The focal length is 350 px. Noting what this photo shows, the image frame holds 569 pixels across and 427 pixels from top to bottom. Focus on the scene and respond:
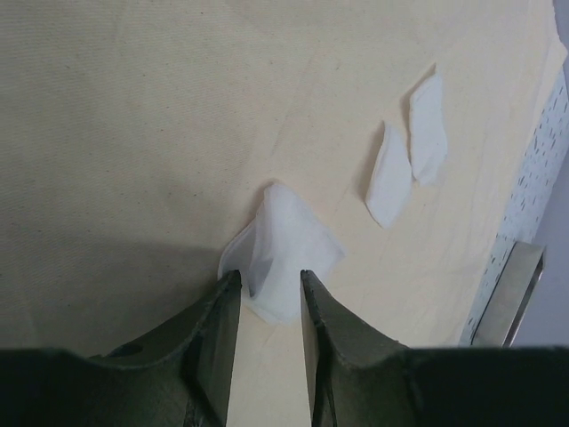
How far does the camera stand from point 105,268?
0.112 m

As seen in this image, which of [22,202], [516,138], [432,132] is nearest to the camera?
[22,202]

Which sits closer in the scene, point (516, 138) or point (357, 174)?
point (357, 174)

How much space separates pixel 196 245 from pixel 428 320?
1.097ft

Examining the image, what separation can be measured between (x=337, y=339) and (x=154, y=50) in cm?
9.6

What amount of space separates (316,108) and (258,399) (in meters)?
0.161

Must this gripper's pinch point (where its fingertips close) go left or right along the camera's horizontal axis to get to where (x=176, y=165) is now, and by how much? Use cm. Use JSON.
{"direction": "left", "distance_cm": 3.1}

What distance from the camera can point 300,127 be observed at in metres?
0.156

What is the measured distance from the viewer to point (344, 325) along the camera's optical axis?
0.088 metres

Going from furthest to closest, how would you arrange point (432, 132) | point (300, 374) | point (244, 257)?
point (432, 132) → point (300, 374) → point (244, 257)

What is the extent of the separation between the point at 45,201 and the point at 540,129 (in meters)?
0.648

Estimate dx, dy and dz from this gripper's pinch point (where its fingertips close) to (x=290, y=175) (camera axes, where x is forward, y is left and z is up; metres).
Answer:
(0.013, -0.008, 0.043)

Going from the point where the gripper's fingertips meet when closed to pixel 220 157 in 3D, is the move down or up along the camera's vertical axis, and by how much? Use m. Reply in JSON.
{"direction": "up", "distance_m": 0.047}

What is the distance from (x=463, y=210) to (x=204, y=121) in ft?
1.041

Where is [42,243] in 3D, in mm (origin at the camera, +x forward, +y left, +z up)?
(97, 70, -8)

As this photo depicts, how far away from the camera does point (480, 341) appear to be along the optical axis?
2.030ft

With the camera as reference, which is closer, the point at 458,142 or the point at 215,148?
the point at 215,148

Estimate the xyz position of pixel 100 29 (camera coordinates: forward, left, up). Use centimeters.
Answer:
(9.2, 5.1, 5.0)

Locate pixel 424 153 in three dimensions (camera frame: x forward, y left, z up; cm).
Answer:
(24.8, -9.6, 4.5)

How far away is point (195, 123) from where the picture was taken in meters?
0.120

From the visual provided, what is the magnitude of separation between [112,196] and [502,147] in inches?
16.40

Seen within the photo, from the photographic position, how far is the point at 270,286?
0.166 meters

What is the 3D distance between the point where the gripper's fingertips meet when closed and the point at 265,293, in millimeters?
22

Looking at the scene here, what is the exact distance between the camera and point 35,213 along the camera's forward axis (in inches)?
3.70

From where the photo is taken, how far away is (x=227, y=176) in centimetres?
13.6

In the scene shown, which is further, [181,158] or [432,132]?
[432,132]

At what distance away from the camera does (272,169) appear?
5.98 inches
